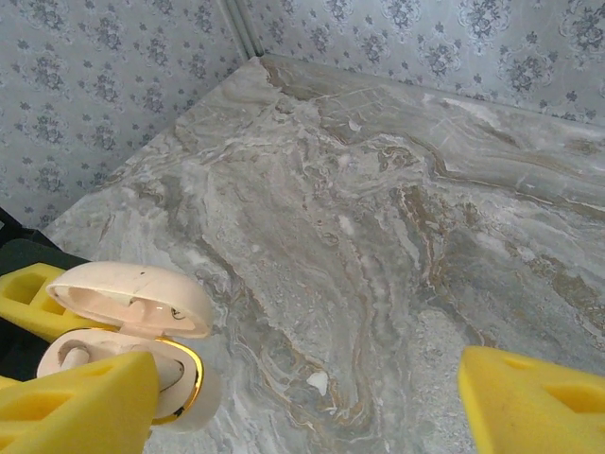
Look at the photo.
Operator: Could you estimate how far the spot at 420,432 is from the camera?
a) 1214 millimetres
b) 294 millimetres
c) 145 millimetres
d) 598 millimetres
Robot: b
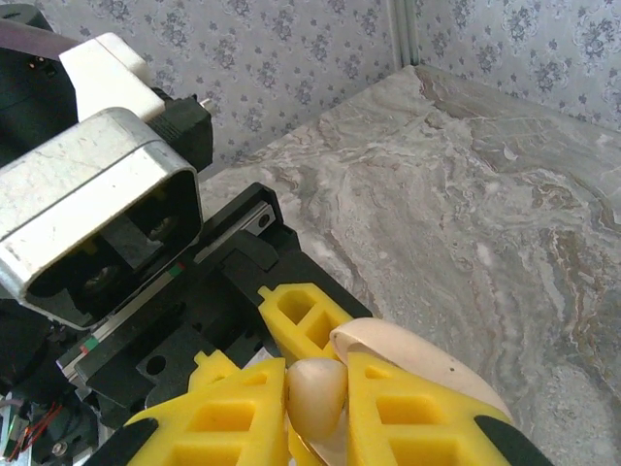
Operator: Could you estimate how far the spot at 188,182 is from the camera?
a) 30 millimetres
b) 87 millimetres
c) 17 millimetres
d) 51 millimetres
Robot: b
